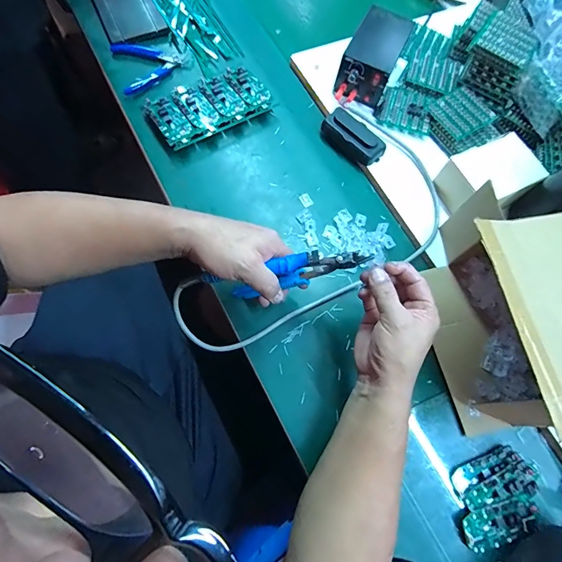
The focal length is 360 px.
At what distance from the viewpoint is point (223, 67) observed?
63.9cm

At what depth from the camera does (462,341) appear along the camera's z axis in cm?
49.9

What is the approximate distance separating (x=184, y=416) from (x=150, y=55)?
0.613 m

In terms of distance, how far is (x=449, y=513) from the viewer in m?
0.429

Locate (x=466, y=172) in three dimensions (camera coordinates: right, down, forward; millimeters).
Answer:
(265, -155, 520)

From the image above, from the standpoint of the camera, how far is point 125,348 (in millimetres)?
601

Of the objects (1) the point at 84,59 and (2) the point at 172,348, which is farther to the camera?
(1) the point at 84,59

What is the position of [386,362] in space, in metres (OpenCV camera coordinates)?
(0.109, 0.084, 0.373)

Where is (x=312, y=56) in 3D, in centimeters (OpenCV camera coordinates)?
(5.7, -40.0, 64.9)

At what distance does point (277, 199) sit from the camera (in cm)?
56.1

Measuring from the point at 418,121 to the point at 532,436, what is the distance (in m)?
0.497

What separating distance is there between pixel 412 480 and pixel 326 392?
0.142 meters

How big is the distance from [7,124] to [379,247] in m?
0.783

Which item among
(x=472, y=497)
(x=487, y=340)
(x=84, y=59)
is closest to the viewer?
(x=472, y=497)

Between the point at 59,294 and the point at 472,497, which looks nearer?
the point at 472,497

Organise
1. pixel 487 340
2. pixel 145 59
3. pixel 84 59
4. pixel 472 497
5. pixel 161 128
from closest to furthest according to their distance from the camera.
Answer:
pixel 472 497 → pixel 487 340 → pixel 161 128 → pixel 145 59 → pixel 84 59

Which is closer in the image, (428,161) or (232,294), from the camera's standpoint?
(232,294)

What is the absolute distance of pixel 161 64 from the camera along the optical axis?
0.625 m

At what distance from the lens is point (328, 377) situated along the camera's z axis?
0.478 metres

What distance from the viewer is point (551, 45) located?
0.572 meters

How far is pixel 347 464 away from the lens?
1.217 ft

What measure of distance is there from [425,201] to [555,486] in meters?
0.413

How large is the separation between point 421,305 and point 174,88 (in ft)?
1.698
